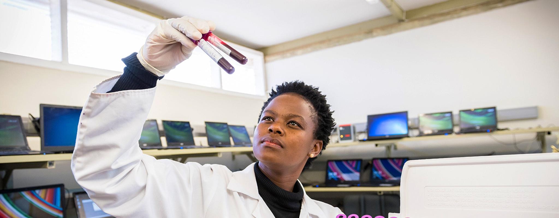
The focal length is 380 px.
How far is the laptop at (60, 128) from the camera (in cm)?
252.3
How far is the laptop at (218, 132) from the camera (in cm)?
388.9
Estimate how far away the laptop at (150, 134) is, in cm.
315.0
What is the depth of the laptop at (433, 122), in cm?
383.6
